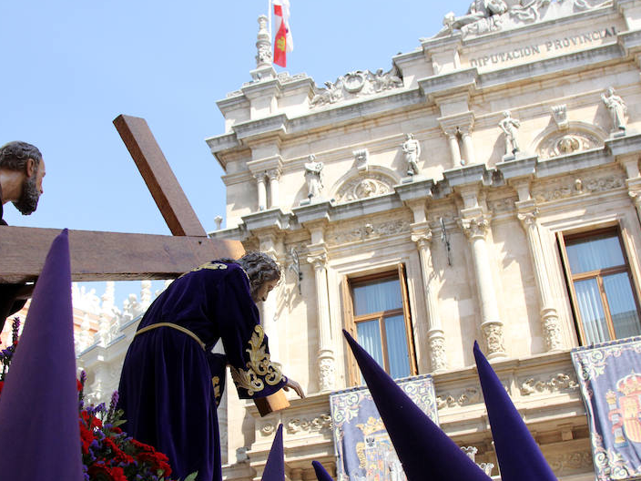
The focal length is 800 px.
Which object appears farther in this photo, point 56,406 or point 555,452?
point 555,452

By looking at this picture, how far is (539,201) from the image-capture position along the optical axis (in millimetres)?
12631

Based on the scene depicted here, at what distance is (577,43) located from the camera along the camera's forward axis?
1383 cm

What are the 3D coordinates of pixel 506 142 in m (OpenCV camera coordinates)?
(3.07, -1.61, 13.18)

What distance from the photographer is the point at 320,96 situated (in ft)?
49.6

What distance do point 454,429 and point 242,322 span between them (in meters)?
7.97

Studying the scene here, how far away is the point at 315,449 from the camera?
11.3m

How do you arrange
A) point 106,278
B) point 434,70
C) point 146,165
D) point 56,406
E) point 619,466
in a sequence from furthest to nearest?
point 434,70
point 619,466
point 146,165
point 106,278
point 56,406

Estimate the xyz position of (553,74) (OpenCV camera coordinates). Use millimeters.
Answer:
(3923, -2802, 13468)

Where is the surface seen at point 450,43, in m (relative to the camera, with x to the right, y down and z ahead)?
(2.32, -3.52, 14.31)

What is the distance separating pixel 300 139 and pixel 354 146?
3.51ft

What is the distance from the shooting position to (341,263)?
1324 centimetres

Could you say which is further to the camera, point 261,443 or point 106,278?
point 261,443

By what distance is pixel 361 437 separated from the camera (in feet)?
36.2

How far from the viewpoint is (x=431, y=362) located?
11.8m

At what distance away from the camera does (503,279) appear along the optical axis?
1220 centimetres

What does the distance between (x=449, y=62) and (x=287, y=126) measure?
313 centimetres

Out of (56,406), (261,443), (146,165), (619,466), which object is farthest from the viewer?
(261,443)

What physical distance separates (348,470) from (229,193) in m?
5.94

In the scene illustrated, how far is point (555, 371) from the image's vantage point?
1093 cm

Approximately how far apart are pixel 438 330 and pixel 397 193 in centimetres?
244

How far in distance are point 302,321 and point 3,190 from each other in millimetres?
10207

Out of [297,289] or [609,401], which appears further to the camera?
[297,289]
